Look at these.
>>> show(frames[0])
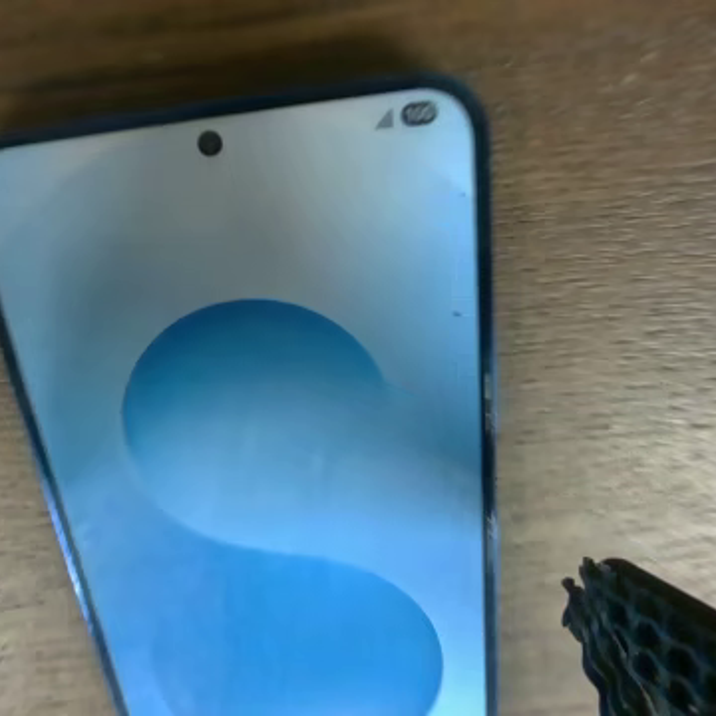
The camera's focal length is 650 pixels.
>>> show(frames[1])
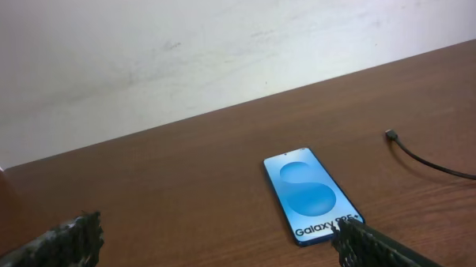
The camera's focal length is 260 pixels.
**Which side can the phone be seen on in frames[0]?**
Left

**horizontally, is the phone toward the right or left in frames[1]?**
Right

